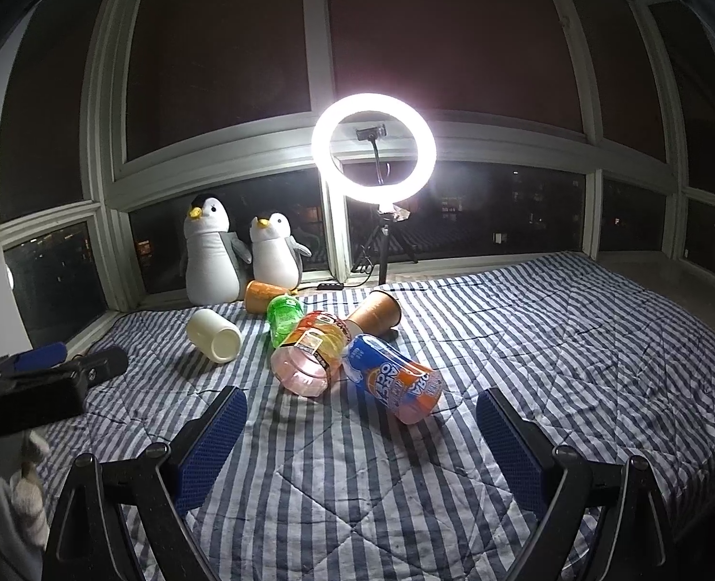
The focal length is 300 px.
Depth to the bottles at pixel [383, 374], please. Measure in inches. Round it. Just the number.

13

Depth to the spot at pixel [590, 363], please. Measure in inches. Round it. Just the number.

13

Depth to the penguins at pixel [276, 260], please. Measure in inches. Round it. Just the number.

28

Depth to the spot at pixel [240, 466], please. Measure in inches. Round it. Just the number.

10

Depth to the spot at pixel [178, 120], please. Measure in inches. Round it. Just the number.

25

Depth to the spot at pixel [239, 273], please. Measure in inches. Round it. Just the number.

29

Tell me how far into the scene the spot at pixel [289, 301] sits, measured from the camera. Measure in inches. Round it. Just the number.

21

